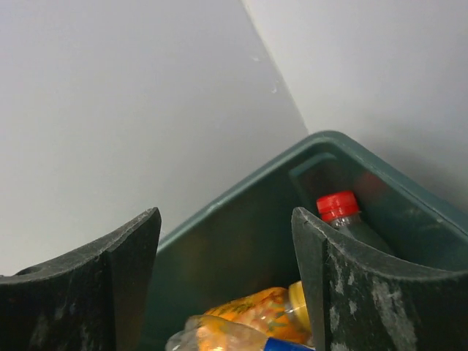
Operator: How far ahead of your fingertips is the bottle at (338,208), counting only the way the gripper faces (inches)? Digits only.
Robot: 2
Operator: Would lining up on the bottle at (338,208) mean heading right?
Robot: yep
Operator: Compute the distance from the fingertips to the bin at (231,251). (Unit: inches) Digits only.
Robot: 5
